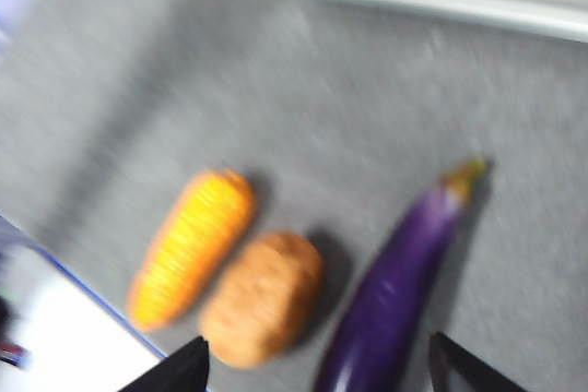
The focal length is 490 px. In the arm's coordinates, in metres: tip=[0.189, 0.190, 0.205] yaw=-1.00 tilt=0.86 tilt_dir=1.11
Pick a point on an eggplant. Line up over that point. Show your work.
Eggplant: pixel (386, 312)
Spot straight below the gripper: (488, 385)
Gap right in the image ≈ -0.044 m
Gap up in the image ≈ 0.038 m
Image right, in the arm's axes = (cos(yaw), sin(yaw)) = (cos(-1.00), sin(-1.00)) = (0.540, -0.841)
Image up, in the arm's axes = (-sin(yaw), cos(yaw)) = (0.841, 0.540)
Move = gap right * image right + gap up * image up = -0.044 * (0.540, -0.841) + 0.038 * (0.841, 0.540) = (0.008, 0.058) m
Target = tip + move = (0.189, 0.190) + (0.008, 0.058) = (0.197, 0.248) m
Length of the move = sqrt(0.008^2 + 0.058^2) = 0.059 m
Already lined up (within 0.02 m)? 0.059 >= 0.02, so no
